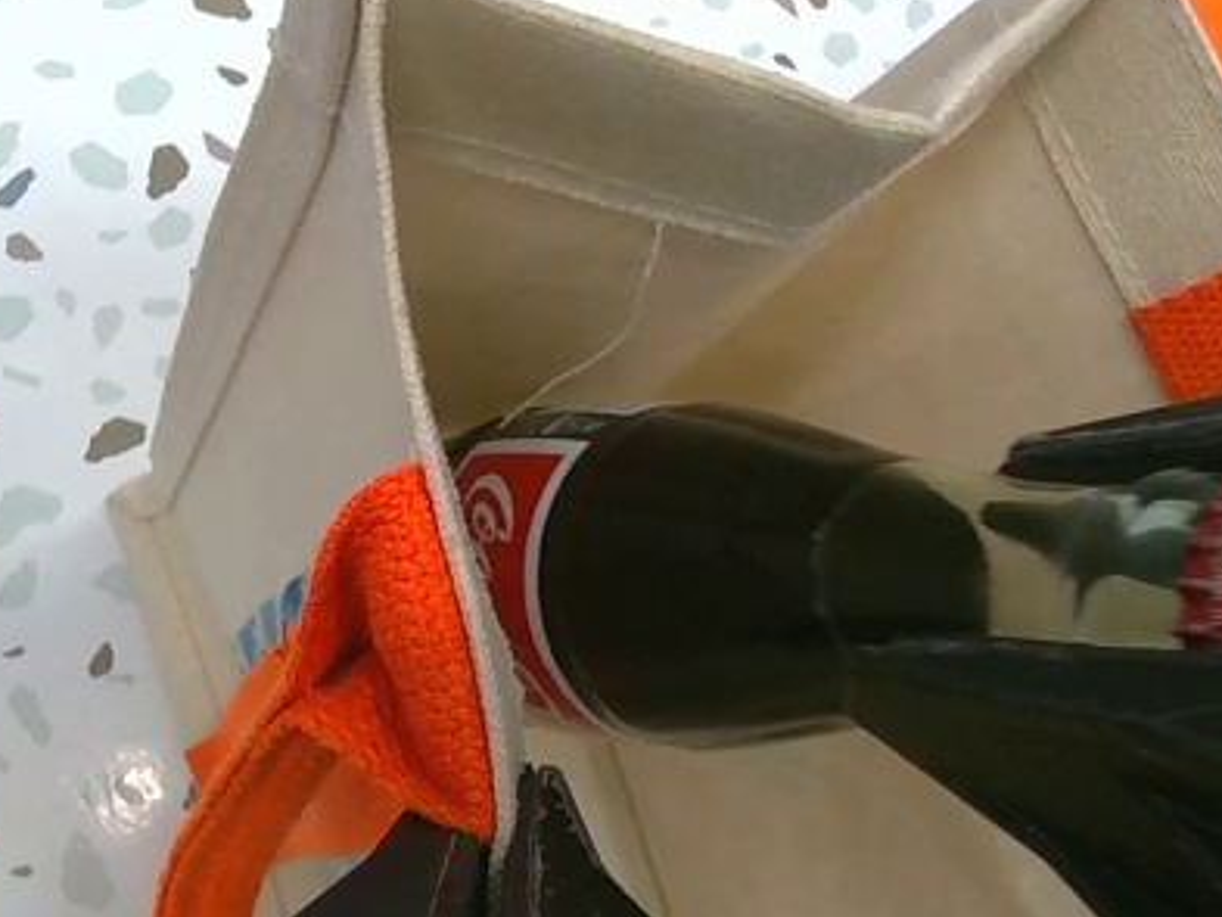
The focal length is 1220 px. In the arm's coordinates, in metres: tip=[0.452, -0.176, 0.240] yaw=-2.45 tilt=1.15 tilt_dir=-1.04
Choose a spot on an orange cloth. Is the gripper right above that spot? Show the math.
Orange cloth: at (352, 728)
Where the gripper would land: (282, 869)
Error right in the image ≈ -0.023 m (measured in the arm's xy plane; from this camera angle, the point appears right of the landing spot)
Error up in the image ≈ 0.002 m
Image right, in the arm's axes = (cos(yaw), sin(yaw)) = (cos(-2.45), sin(-2.45)) = (-0.770, -0.638)
Image up, in the arm's axes = (-sin(yaw), cos(yaw)) = (0.638, -0.770)
Move = error right × image right + error up × image up = -0.023 × (-0.770, -0.638) + 0.002 × (0.638, -0.770) = (0.019, 0.013) m
Target = tip + move = (0.452, -0.176) + (0.019, 0.013) = (0.471, -0.163) m
Distance to move = √(0.019² + 0.013²) = 0.023 m
Lined up (within 0.02 m)? 0.023 ≥ 0.02, so no
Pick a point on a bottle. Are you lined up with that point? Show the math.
Bottle: at (691, 561)
Where the gripper would land: (282, 869)
Error right in the image ≈ 0.025 m
Error up in the image ≈ 0.030 m
Image right, in the arm's axes = (cos(yaw), sin(yaw)) = (cos(-2.45), sin(-2.45)) = (-0.770, -0.638)
Image up, in the arm's axes = (-sin(yaw), cos(yaw)) = (0.638, -0.770)
Move = error right × image right + error up × image up = 0.025 × (-0.770, -0.638) + 0.030 × (0.638, -0.770) = (0.000, -0.039) m
Target = tip + move = (0.452, -0.176) + (0.000, -0.039) = (0.452, -0.215) m
Distance to move = √(0.000² + (-0.039)²) = 0.039 m
Lined up (within 0.02 m)? 0.039 ≥ 0.02, so no
